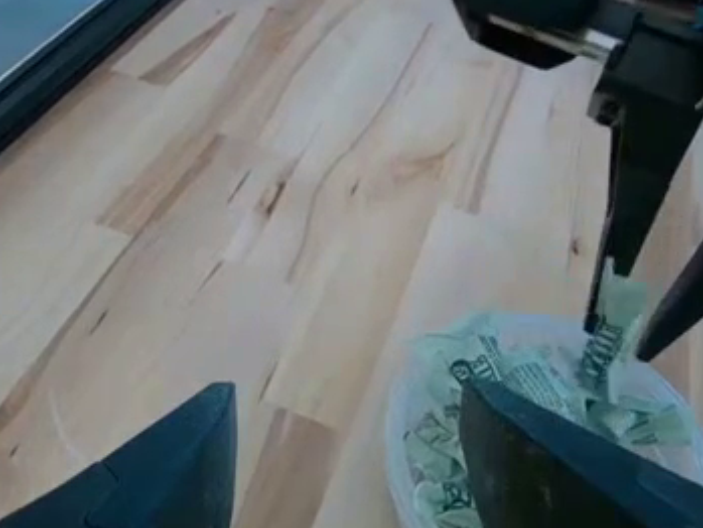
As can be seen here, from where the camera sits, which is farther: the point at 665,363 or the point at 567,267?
the point at 567,267

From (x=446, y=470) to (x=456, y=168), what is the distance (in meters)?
0.220

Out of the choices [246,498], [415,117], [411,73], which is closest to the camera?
[246,498]

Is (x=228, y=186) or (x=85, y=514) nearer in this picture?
(x=85, y=514)

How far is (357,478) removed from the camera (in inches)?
9.64

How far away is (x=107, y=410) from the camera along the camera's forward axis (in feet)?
0.813

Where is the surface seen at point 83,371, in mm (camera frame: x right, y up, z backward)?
(-110, -44, -258)

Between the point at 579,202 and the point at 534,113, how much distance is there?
0.080 m

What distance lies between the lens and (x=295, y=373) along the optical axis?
272mm

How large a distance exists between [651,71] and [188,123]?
25.5 centimetres

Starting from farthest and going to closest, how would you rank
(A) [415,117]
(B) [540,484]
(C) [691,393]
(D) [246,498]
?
1. (A) [415,117]
2. (C) [691,393]
3. (D) [246,498]
4. (B) [540,484]

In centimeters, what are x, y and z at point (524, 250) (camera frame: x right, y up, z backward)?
(8.7, 0.6, -34.0)

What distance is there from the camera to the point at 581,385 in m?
0.211

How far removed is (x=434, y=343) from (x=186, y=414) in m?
0.135

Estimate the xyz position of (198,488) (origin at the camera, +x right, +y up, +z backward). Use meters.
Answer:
(-0.019, -0.027, -0.077)

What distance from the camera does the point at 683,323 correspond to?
0.207m

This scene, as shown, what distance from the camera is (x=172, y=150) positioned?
1.165ft

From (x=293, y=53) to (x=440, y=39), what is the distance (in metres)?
0.107

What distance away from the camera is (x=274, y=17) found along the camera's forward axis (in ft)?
1.518

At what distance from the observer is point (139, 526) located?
58mm

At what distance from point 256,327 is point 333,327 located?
1.34 inches

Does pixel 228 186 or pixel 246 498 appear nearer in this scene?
pixel 246 498

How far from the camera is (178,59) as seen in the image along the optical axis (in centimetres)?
41.4
